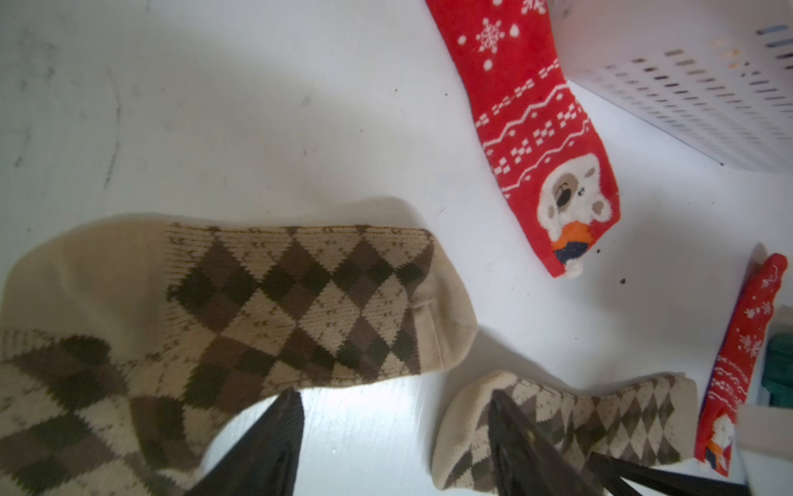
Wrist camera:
If you packed items into a bag while scanning the picture left to right, would the red sock at [538, 137] go in after the beige sock at [161, 321]? Format: JSON
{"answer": "yes"}

If the red sock at [538, 137] is dragged toward the beige sock at [161, 321], which side of the red sock at [538, 137] leads, left or right? Format: JSON
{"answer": "left"}

Under the rule 'ignore the red sock at [538, 137] unless it is the nearer of it and the beige sock at [161, 321] to the lens', is the red sock at [538, 137] ignored? Format: JSON
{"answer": "yes"}

